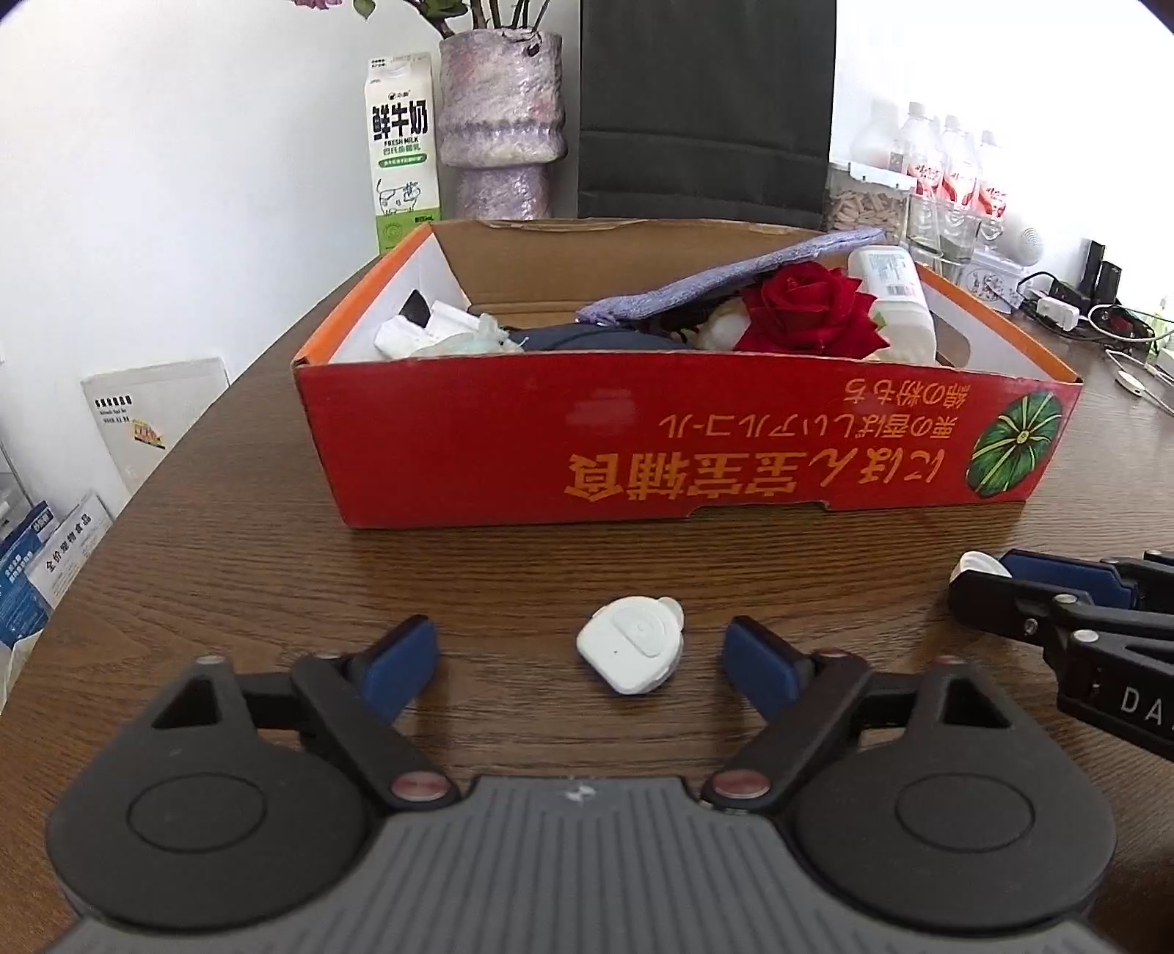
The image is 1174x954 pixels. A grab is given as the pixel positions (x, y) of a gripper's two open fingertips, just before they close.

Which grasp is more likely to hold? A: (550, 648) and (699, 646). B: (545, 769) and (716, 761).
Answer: A

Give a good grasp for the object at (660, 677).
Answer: [[544, 644], [710, 662]]

